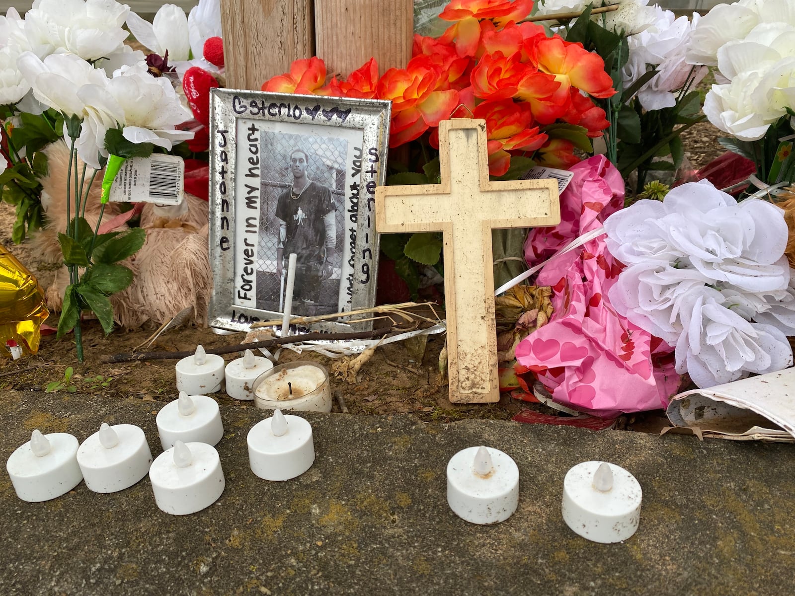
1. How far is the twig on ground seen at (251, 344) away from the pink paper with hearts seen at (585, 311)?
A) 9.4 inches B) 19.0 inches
A
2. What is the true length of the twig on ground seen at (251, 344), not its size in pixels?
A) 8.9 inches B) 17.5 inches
A
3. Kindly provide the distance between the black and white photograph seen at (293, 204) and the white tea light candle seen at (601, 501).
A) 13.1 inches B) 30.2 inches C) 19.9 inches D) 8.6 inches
A
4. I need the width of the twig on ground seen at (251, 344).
0.2 inches
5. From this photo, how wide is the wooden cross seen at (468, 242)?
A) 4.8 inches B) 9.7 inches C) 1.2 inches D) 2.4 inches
A
